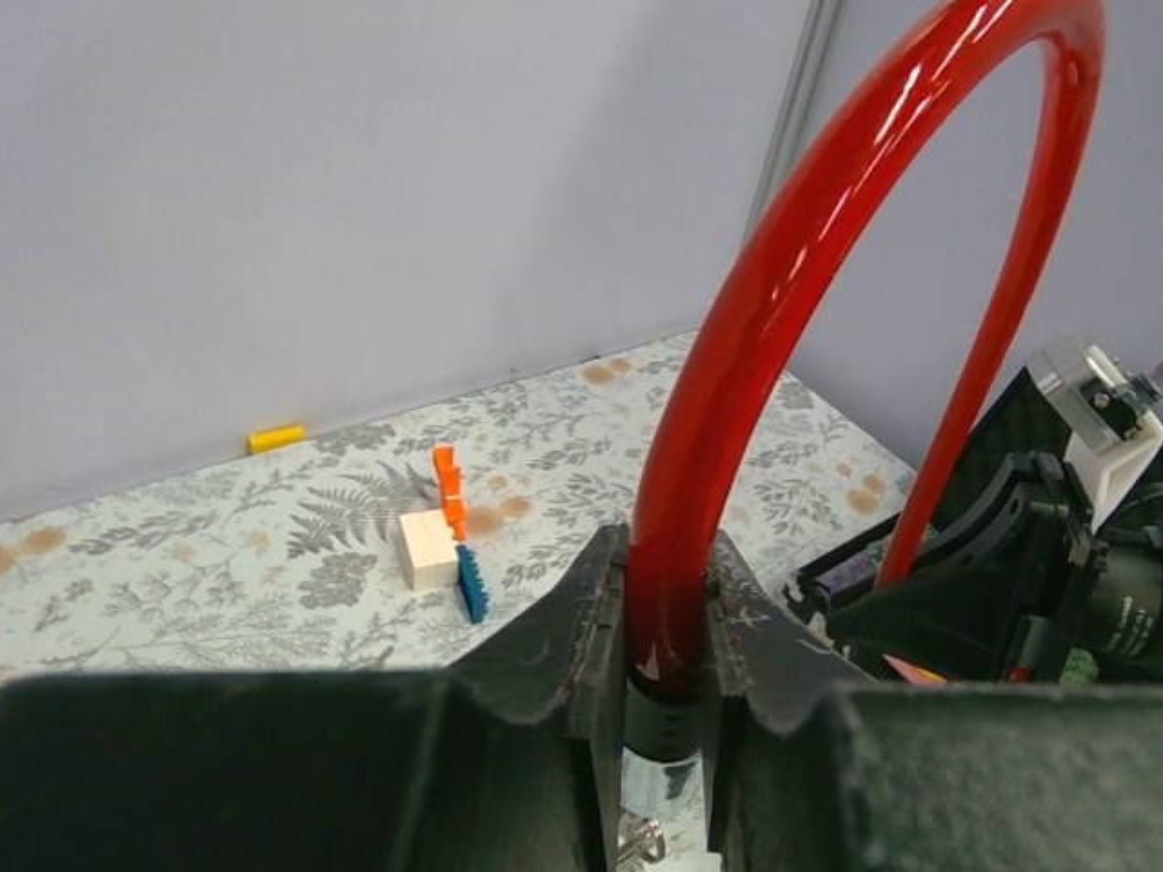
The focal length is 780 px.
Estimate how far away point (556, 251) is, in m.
0.873
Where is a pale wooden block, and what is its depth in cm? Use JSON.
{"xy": [427, 549], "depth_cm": 67.8}
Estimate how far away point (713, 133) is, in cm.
92.4
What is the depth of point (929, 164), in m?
0.879
